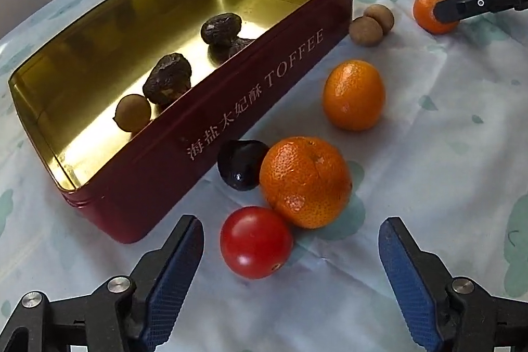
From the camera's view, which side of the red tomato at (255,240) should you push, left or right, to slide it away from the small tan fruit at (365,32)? right
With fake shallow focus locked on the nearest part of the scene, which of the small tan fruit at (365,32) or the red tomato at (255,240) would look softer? the small tan fruit
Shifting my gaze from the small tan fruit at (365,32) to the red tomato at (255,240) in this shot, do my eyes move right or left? left
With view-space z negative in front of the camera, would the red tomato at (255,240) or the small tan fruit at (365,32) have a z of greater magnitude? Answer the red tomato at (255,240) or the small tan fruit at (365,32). the small tan fruit
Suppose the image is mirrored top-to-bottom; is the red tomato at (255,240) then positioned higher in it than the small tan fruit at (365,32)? yes
